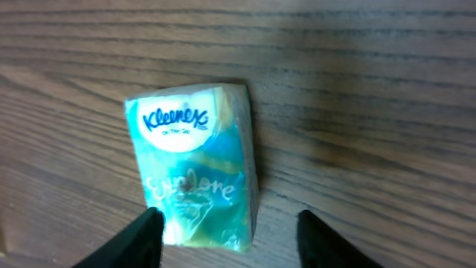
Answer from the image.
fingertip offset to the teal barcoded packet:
left: 1.9 centimeters / up: 3.5 centimeters / forward: 1.8 centimeters
